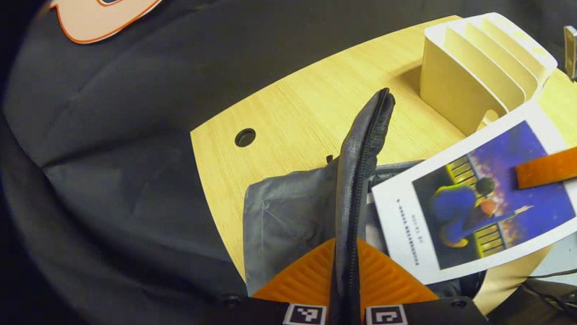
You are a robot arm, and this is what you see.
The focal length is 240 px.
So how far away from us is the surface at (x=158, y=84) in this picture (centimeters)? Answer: roughly 43.3 centimeters
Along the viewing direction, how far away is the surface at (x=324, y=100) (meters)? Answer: roughly 0.527 meters
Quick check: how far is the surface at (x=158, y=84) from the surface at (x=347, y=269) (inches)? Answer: roughly 20.8 inches
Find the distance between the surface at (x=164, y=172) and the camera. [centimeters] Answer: roughly 65.0 centimeters
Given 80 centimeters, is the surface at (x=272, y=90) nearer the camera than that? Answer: yes
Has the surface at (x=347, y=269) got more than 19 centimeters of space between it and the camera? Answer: no
